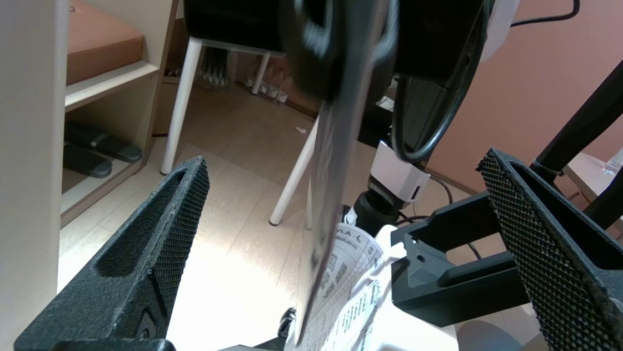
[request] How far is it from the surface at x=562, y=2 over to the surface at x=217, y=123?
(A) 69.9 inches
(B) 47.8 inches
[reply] (A)
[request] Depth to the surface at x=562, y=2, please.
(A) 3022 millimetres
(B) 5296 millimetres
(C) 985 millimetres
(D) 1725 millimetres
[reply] (D)
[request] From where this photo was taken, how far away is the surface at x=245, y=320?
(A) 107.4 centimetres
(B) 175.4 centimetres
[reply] (A)
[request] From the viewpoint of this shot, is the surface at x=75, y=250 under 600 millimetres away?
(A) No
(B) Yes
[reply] (A)
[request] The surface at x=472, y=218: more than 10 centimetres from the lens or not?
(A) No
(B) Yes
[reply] (B)
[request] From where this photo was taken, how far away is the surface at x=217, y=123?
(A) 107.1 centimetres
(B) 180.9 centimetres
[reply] (B)
